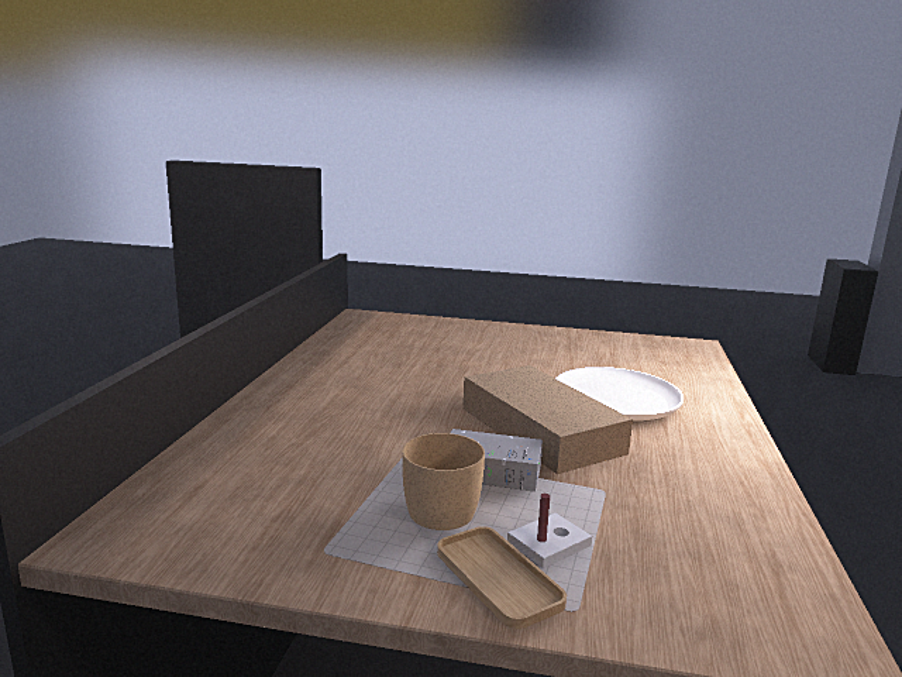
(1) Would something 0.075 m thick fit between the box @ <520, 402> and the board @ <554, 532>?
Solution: Yep.
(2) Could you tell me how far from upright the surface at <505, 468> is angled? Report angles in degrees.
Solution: 1
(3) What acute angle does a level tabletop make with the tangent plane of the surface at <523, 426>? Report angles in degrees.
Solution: 90
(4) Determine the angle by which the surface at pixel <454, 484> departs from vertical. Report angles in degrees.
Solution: 1
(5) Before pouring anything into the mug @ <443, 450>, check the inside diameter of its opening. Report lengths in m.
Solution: 0.095
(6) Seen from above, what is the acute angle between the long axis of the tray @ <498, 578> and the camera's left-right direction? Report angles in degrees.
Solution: 58
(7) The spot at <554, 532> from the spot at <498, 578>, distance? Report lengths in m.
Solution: 0.109
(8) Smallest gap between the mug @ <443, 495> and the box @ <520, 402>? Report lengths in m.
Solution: 0.117
